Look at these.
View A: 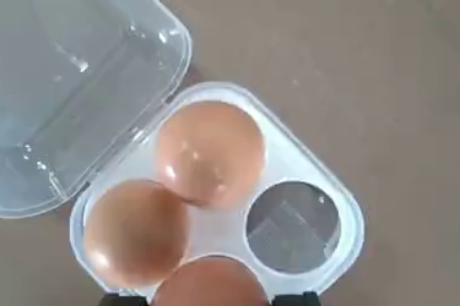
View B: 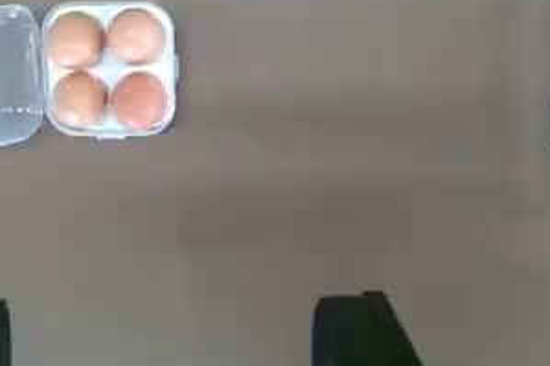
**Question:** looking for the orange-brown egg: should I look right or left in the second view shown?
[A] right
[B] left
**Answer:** B

